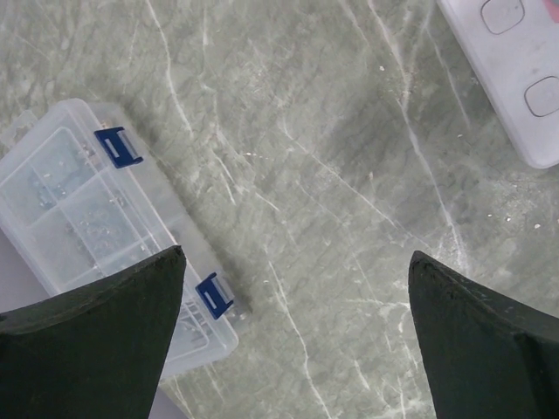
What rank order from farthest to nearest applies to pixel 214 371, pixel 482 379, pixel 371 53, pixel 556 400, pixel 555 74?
pixel 214 371 → pixel 371 53 → pixel 555 74 → pixel 482 379 → pixel 556 400

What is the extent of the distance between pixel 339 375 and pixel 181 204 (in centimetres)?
18.0

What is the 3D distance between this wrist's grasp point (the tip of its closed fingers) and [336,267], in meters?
0.12

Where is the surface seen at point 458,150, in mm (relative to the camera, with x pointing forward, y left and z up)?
(206, -102, 34)

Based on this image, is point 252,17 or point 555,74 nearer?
point 555,74

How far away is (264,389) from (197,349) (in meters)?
0.09

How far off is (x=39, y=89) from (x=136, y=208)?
0.14 meters

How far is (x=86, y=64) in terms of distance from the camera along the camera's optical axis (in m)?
0.29

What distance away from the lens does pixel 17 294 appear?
15.03 inches

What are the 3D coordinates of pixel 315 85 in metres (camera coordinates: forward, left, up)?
(0.226, -0.022, 0.074)

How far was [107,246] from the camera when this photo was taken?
27.8 centimetres

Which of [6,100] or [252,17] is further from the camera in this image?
[6,100]

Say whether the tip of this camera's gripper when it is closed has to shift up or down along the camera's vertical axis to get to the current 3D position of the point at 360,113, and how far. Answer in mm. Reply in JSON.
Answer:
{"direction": "up", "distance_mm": 76}

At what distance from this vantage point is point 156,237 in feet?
0.85

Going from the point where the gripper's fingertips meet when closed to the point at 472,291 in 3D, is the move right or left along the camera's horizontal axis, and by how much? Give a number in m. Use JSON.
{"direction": "right", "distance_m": 0.044}

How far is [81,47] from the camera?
0.28 meters

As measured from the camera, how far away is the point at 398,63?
204 millimetres

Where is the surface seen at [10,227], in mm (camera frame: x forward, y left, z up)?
(315, 212, -14)

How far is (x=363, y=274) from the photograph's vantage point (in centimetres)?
25.4

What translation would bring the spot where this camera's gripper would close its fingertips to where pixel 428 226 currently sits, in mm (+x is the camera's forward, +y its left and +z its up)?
(77, -85, 8)

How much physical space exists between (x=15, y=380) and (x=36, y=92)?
1.024 ft

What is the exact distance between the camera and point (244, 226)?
279 mm

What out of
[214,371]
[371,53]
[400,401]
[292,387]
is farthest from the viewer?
[214,371]

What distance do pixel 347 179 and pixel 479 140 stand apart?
0.08 m

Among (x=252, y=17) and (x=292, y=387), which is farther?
(x=292, y=387)

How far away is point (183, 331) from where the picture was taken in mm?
273

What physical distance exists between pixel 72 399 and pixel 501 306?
0.10m
